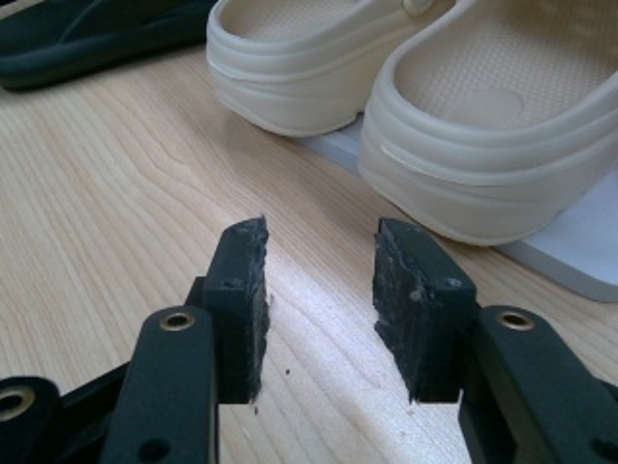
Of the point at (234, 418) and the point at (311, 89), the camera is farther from the point at (311, 89).
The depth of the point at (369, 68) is 7.7 inches.
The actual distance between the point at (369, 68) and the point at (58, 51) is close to 8.8 inches.
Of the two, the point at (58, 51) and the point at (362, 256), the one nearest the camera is the point at (362, 256).
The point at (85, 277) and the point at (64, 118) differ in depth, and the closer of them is the point at (85, 277).
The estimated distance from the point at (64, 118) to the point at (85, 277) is 5.3 inches.
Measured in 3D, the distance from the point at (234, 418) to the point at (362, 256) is 3.4 inches.
